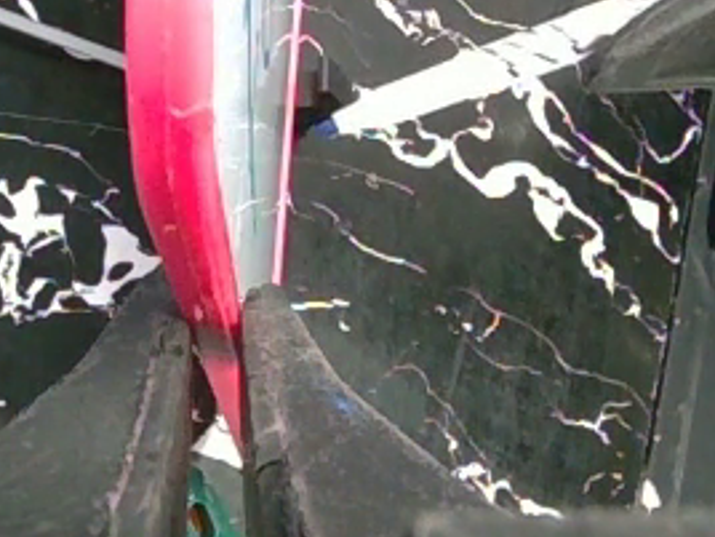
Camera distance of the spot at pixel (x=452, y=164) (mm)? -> Roughly 454 millimetres from the viewpoint.
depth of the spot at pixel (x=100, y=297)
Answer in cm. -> Depth: 35.0 centimetres.
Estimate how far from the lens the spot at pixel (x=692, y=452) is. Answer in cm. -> Close to 51.0 centimetres.
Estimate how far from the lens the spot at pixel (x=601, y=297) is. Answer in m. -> Around 0.493 metres.
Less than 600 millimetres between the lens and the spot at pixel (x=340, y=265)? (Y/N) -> Y
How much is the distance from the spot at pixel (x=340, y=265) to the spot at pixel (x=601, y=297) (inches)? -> 5.3 inches
